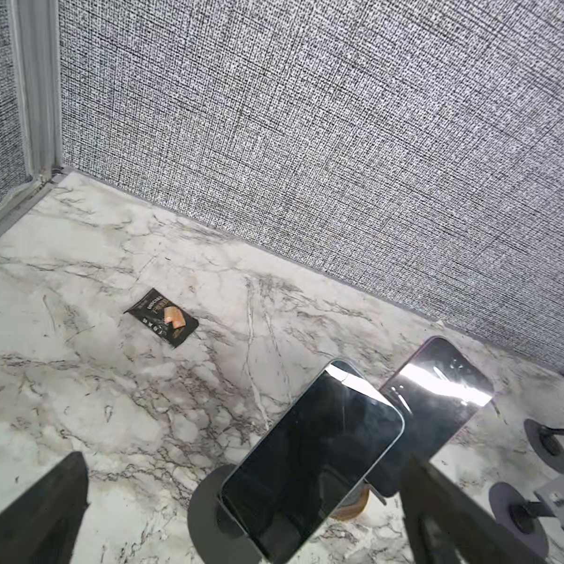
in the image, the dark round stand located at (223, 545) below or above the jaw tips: below
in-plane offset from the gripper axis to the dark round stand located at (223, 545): 13 mm to the left, 234 mm down
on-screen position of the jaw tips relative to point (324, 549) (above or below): above
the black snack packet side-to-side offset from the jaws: 102 mm to the left
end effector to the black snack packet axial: 273 mm
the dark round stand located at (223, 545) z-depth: 283 mm
